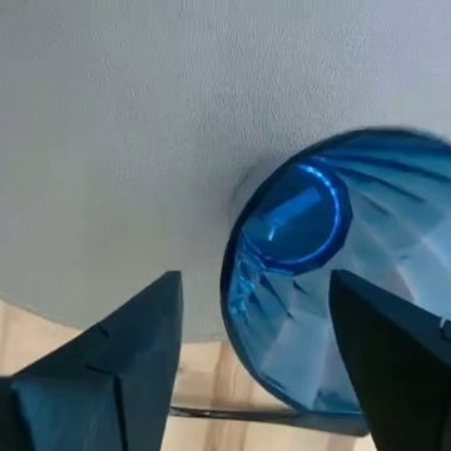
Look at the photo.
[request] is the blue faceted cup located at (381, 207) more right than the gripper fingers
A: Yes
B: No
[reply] A
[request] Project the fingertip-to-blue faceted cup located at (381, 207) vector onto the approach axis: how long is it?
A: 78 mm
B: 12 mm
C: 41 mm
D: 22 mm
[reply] A
